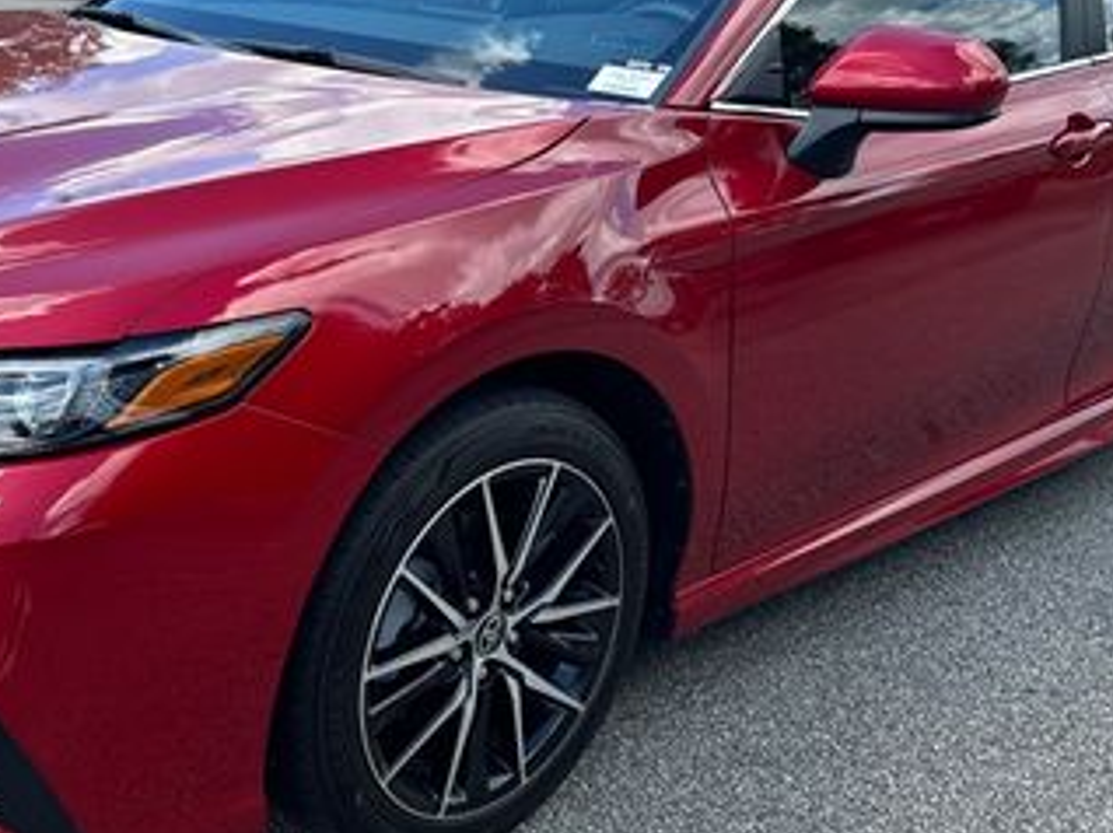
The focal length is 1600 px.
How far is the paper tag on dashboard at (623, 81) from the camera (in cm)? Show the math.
Edge pixels: (591, 78), (662, 83)
True size ≈ 12.0 cm
Apparent size = √((662 − 591)² + (83 − 78)²) = 71 px
Depth = focal length × true size / apparent size = 1600 × 12.0 / 71 = 270.4 cm
